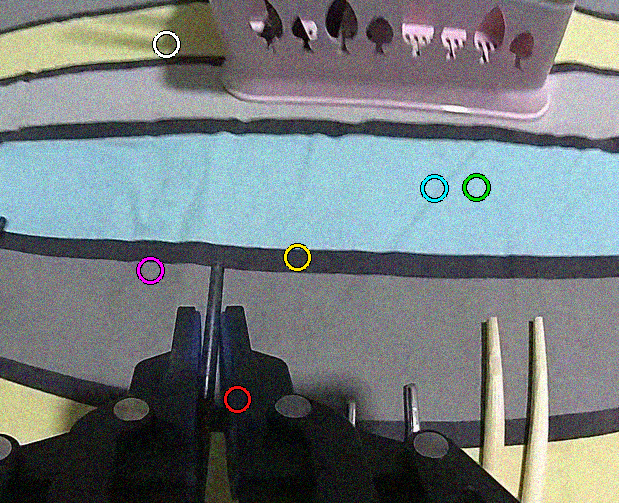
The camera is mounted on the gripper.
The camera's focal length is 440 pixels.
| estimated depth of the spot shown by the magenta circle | 13.9 cm. |
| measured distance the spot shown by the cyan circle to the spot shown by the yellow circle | 5.2 cm. |
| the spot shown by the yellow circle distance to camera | 13.9 cm. |
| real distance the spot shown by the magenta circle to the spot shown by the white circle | 12.2 cm. |
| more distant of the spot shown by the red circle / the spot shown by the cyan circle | The spot shown by the cyan circle. |
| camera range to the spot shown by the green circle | 14.6 cm. |
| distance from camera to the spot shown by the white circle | 19.2 cm. |
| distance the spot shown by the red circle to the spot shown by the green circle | 10.7 cm. |
